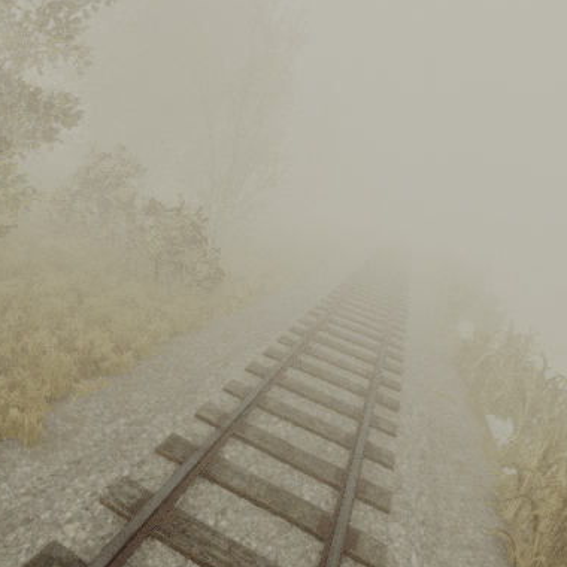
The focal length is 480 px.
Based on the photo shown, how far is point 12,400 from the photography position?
5.52 m

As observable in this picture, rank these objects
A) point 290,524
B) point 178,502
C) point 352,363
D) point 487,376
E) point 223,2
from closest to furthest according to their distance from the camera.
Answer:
point 178,502, point 290,524, point 352,363, point 487,376, point 223,2

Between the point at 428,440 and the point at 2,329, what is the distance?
7319 millimetres

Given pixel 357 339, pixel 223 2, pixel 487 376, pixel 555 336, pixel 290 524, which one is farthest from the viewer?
pixel 555 336

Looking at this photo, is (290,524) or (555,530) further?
(555,530)

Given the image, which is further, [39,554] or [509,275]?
[509,275]

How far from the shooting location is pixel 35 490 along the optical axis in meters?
4.33

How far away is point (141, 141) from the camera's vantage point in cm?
2392

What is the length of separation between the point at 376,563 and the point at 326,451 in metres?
1.81

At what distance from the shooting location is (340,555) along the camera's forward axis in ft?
15.4

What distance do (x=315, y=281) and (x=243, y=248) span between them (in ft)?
12.8

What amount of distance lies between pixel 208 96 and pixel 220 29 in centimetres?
1235

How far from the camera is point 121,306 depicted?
10.3 m

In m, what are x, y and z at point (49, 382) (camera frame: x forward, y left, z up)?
(6.04, 3.08, -1.30)

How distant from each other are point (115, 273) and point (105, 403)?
23.4 feet

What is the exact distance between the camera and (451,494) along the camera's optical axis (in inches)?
272

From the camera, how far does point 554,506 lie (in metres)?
5.62

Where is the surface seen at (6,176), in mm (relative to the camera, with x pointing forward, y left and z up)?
(8316, 5248, 2025)

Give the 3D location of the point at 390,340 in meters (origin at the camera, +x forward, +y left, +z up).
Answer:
(12.63, -2.60, -1.39)

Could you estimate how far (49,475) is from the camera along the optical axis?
15.0 feet

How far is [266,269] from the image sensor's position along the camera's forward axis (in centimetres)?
1768

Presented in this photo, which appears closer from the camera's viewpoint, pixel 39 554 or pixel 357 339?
pixel 39 554

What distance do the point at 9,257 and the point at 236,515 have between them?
8.17m
